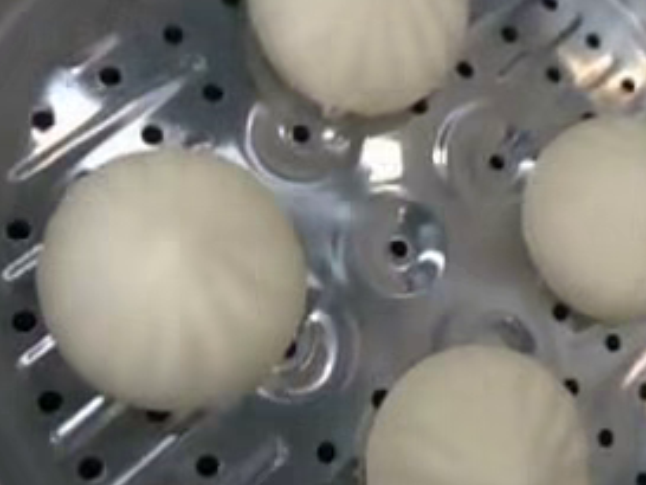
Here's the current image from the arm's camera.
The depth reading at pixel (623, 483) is 26.5 centimetres.
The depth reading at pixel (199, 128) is 27.7 centimetres.
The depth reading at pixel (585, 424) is 26.9 centimetres.
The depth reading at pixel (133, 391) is 22.6 centimetres.
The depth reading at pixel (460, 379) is 22.8 centimetres.
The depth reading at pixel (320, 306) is 26.8 centimetres.
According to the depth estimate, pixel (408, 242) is 27.7 centimetres from the camera.
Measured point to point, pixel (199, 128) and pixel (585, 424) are 16.9 centimetres apart.
